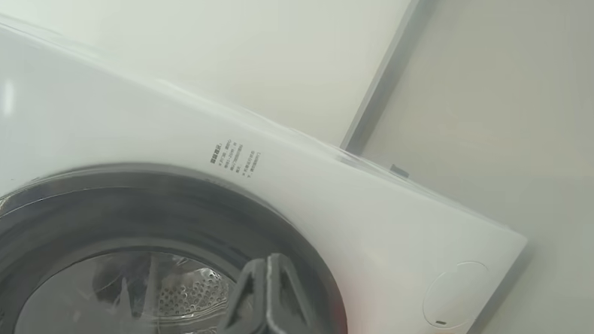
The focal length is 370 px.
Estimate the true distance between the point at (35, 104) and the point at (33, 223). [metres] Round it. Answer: Approximately 0.10 m.
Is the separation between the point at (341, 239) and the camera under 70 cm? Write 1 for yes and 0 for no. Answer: 1
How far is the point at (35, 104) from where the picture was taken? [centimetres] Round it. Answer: Its depth is about 31 cm.
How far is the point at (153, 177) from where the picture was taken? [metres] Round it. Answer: 0.31 m or so.
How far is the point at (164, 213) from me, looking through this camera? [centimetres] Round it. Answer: 32 cm, roughly.
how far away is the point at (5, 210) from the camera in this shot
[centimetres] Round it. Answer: Approximately 30 cm.
